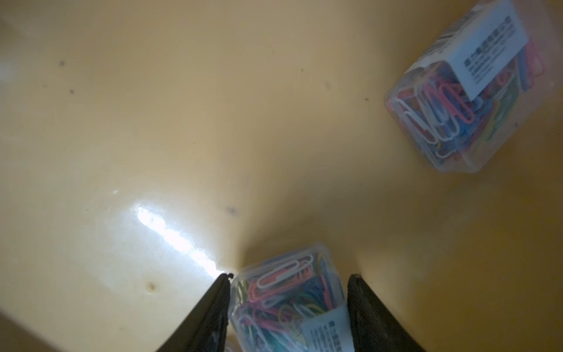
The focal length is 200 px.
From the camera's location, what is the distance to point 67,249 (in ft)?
0.312

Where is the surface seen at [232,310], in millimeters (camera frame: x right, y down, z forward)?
(-24, 56, 87)

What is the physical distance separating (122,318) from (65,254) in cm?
4.2

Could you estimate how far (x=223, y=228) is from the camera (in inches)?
4.11

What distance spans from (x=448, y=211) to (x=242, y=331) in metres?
0.129

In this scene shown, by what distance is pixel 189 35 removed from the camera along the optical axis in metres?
0.087

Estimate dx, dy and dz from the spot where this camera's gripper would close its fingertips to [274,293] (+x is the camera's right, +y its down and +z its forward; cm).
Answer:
(-0.6, -0.4, -1.2)

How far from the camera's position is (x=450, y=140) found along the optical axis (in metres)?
0.092

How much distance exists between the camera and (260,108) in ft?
0.315

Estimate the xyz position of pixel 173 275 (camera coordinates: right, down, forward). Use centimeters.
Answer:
(-6.0, 5.0, 10.5)

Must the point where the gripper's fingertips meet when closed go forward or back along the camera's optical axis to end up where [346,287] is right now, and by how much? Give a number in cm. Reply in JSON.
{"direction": "forward", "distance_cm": 2.3}

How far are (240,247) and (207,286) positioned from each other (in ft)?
0.090

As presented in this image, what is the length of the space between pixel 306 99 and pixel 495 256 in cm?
15.7

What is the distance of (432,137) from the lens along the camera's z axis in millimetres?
96

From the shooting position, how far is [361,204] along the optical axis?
112 mm

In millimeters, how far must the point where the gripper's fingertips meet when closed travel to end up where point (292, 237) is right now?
23

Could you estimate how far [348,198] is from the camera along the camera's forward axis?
111mm

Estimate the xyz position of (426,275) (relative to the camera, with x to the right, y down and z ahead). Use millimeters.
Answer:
(89, 60, 125)

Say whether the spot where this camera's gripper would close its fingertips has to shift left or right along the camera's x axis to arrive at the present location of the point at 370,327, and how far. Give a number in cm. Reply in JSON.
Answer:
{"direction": "right", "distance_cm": 3.0}

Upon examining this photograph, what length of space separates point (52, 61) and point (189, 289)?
11.5 centimetres

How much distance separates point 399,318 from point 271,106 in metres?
0.146

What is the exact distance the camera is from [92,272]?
99 millimetres
